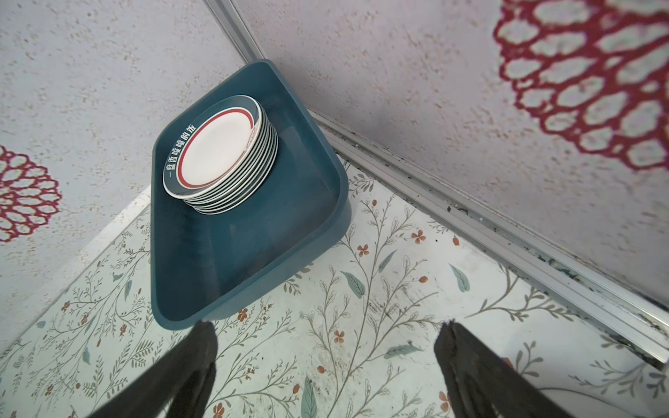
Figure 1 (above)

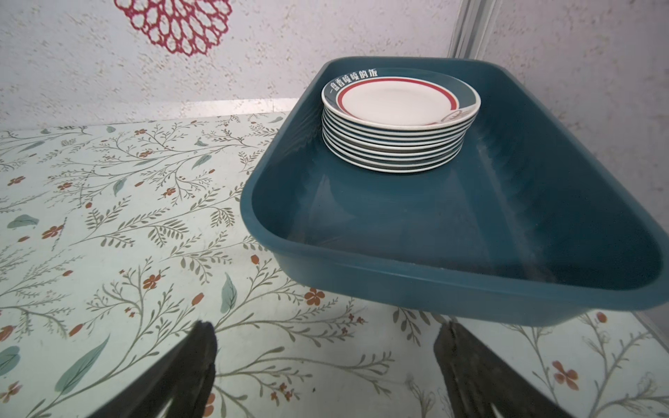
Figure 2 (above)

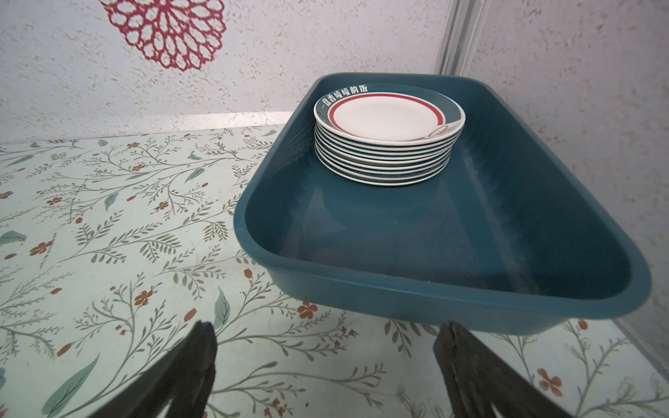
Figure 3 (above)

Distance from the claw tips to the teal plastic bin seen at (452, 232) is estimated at 18.6 centimeters.
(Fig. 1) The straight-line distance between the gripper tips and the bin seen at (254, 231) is 26.5 centimeters.
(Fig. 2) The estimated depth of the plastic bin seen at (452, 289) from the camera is 11.3 centimeters.
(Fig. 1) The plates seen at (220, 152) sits 35.5 centimeters from the gripper's fingertips.
